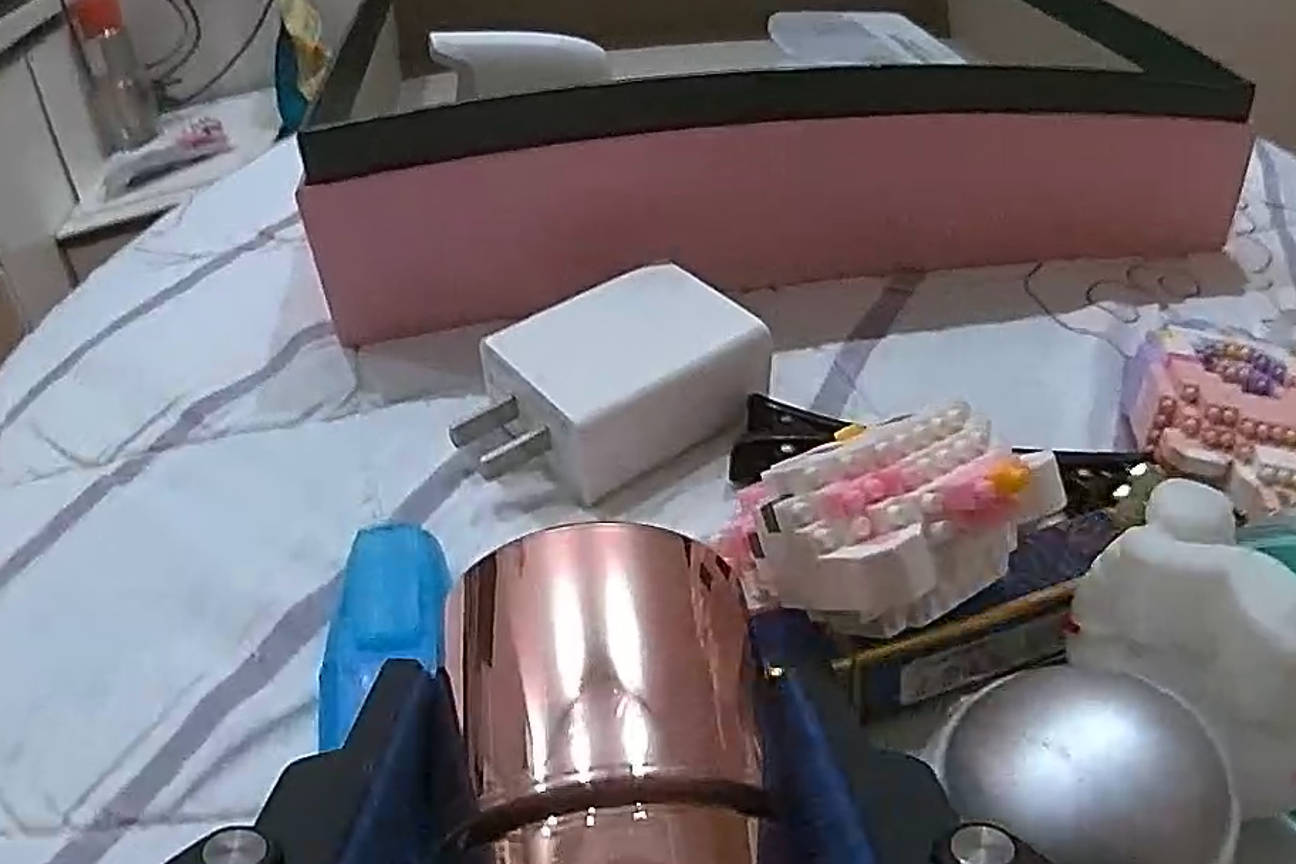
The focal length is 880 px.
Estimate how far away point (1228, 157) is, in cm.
20.9
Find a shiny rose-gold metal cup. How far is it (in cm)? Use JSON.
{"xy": [607, 839], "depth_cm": 8.4}
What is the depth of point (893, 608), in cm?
10.8
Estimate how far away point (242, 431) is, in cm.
19.4
